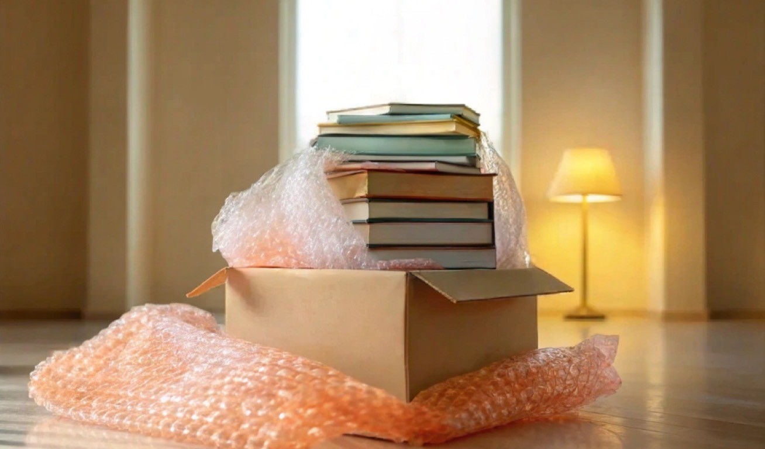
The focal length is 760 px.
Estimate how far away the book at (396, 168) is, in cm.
111.2
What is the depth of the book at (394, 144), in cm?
116.3
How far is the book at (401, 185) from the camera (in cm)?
111.1
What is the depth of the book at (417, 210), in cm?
111.0
